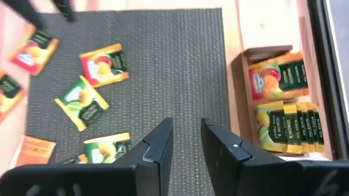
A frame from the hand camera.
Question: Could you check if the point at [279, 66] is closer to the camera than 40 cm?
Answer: yes

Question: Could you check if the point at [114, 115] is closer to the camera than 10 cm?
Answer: no

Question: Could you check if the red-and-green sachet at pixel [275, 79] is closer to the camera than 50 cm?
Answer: yes

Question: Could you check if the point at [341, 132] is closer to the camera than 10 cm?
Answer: no

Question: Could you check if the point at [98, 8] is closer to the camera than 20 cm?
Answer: no

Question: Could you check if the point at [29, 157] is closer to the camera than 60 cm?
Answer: yes

